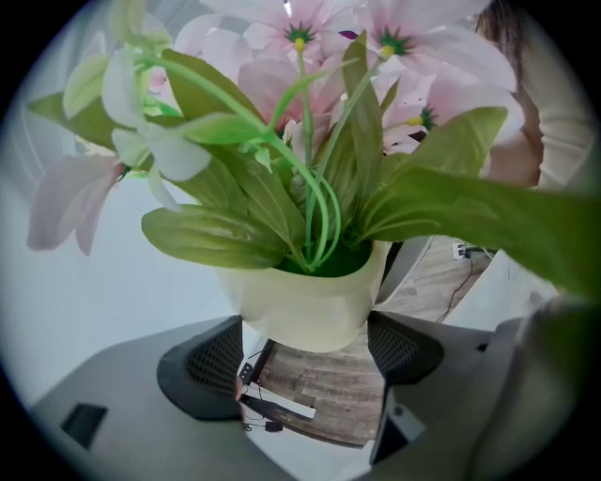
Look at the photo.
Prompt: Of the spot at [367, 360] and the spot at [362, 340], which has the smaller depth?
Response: The spot at [367, 360]

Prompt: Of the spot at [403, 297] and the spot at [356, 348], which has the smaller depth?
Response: The spot at [356, 348]

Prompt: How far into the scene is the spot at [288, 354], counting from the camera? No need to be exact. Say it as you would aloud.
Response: Forty inches

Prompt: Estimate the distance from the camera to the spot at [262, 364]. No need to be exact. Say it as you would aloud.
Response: Thirty-eight inches

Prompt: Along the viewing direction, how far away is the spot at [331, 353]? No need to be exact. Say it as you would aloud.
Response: Thirty-five inches

